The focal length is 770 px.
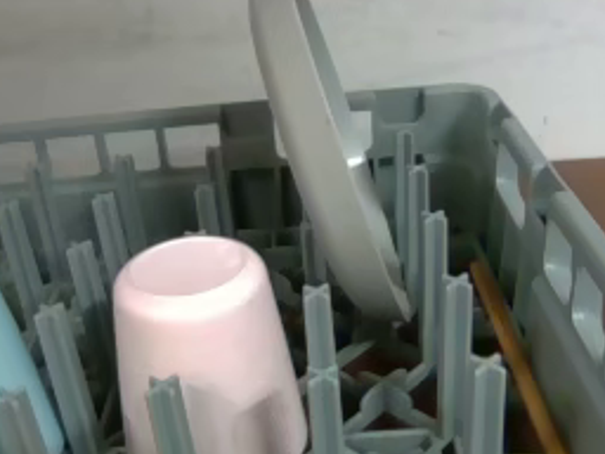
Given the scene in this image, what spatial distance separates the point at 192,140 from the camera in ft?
1.621

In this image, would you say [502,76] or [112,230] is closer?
[112,230]

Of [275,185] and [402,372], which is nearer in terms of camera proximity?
[402,372]

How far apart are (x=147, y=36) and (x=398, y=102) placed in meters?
0.223

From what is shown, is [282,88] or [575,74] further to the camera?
[575,74]

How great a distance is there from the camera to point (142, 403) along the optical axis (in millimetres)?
285

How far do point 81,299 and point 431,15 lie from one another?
328mm

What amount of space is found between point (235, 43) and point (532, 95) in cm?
23.0

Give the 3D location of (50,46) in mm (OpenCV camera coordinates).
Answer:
(-197, -141, 600)

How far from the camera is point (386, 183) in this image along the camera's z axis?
500mm

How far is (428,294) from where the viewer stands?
378 mm

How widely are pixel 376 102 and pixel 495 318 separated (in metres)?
0.155

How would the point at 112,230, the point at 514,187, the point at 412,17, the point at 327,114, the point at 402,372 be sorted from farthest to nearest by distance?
the point at 412,17
the point at 112,230
the point at 514,187
the point at 402,372
the point at 327,114

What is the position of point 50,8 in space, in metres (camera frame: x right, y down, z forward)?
(-0.192, -0.166, 0.587)

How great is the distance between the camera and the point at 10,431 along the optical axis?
0.848 ft

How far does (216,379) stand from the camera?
0.272 metres

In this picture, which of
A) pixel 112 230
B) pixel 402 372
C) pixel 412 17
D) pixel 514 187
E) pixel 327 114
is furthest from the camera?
pixel 412 17

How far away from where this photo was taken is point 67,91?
61.6cm

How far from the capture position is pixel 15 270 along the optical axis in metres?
0.468

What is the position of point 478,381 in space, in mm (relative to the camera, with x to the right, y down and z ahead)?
(57, 51, 250)

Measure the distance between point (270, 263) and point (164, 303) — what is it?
209 millimetres

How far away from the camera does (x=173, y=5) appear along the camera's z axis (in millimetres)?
583

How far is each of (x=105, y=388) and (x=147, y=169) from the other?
6.80 inches
